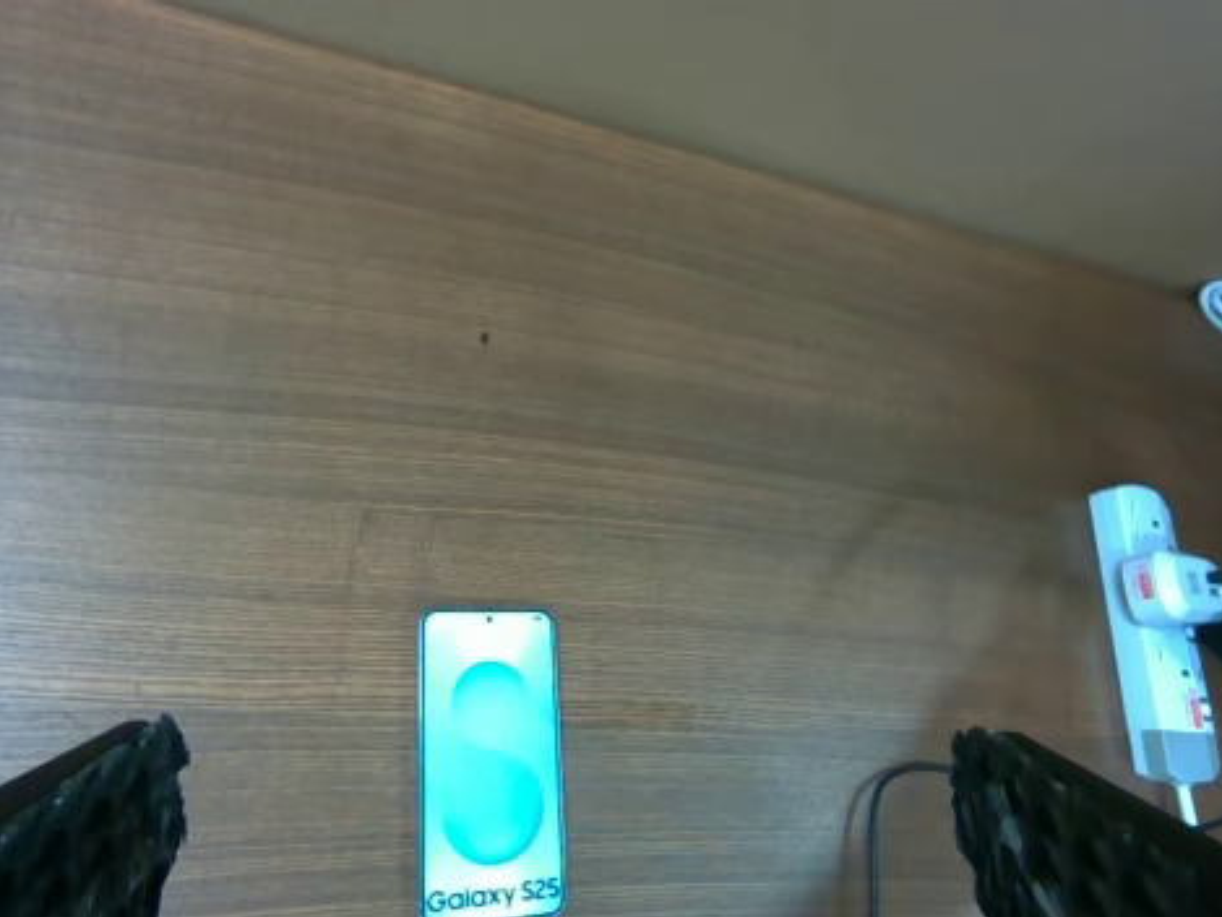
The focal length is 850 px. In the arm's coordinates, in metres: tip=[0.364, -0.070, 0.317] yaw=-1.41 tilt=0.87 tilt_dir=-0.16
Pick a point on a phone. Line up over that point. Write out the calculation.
Phone: at (491, 746)
Going straight down, the gripper lands at: (324, 774)
Offset right in the picture ≈ 0.077 m
Offset up in the picture ≈ 0.014 m
Picture right, in the arm's axes = (cos(yaw), sin(yaw)) = (cos(-1.41), sin(-1.41)) = (0.160, -0.987)
Picture up, in the arm's axes = (-sin(yaw), cos(yaw)) = (0.987, 0.160)
Move = offset right * picture right + offset up * picture up = 0.077 * (0.160, -0.987) + 0.014 * (0.987, 0.160) = (0.026, -0.074) m
New position = tip + move = (0.364, -0.070) + (0.026, -0.074) = (0.390, -0.144) m
Length of the move = sqrt(0.026^2 + (-0.074)^2) = 0.078 m
Lined up to begin with (within 0.02 m)? 0.078 >= 0.02, so no
